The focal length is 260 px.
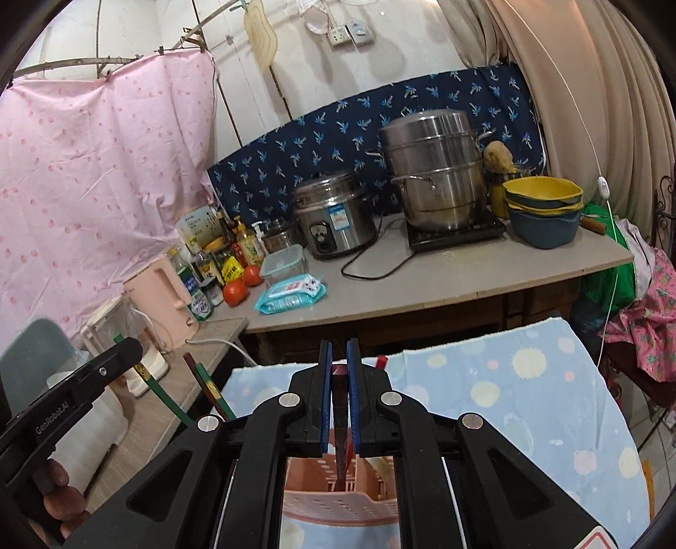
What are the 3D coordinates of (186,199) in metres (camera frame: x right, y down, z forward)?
(-0.679, -0.376, 0.978)

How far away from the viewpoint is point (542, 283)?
439 millimetres

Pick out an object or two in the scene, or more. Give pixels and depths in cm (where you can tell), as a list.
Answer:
- light blue dotted towel (508, 401): 28.4 cm
- dark red chopstick (339, 401)

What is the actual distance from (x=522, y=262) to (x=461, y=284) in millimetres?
179

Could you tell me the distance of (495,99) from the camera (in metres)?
0.650

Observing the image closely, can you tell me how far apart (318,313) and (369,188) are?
24.91 inches

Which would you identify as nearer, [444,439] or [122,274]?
[444,439]

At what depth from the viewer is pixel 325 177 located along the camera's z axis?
0.782 meters

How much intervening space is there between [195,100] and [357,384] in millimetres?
1341

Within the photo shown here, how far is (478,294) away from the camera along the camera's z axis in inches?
19.07

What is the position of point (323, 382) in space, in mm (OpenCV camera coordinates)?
(-6, 35, 89)

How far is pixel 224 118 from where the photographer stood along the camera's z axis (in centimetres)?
101.3

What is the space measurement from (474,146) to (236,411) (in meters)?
0.816

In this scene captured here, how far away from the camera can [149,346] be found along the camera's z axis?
0.554 meters

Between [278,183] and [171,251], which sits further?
[278,183]

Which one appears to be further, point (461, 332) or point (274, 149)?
point (274, 149)

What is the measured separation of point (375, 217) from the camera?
1.090m

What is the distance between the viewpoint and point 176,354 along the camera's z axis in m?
0.593
